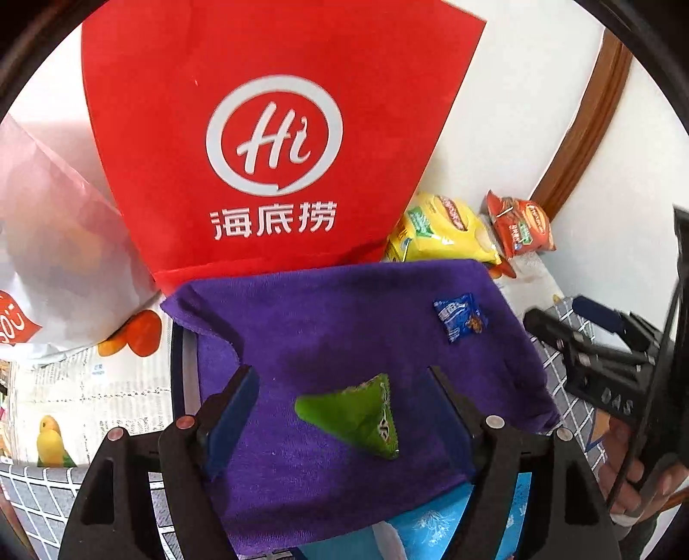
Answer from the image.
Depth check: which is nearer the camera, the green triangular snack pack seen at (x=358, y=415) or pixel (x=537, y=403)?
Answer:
the green triangular snack pack seen at (x=358, y=415)
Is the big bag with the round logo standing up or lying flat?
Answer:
It is standing upright.
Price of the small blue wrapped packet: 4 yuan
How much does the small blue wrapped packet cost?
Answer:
It costs 4 yuan.
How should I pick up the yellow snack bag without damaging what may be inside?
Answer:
Grip it gently by the edge and avoid squeezing it, so any contents aren't crushed.
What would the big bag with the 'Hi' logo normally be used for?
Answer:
It is normally used for carrying things such as food or shopping.
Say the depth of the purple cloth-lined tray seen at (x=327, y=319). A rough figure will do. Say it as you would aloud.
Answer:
twenty-five centimetres
